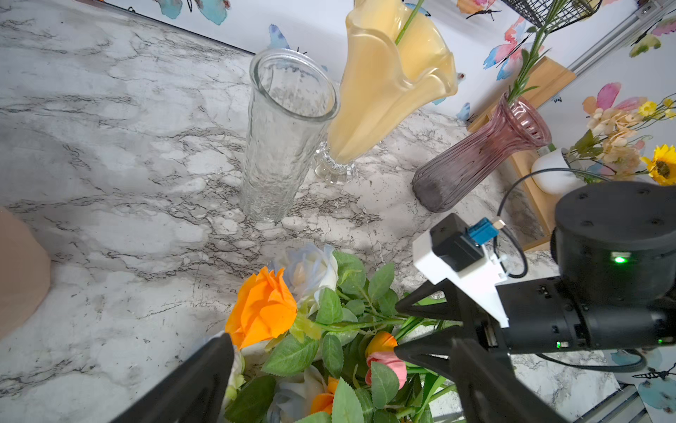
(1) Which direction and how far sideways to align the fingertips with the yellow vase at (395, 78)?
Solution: Best guess: 2.1 in right.
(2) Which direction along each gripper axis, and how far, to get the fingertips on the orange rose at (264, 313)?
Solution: In the end effector's own frame, reaching the orange rose at (264, 313) takes a move of 2.5 in left, 2.8 in down and 3.2 in forward.
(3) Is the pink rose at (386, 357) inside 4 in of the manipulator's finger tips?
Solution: Nope.
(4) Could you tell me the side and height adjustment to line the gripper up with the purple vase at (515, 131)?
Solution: The move is 9.6 in right and 1.5 in up.
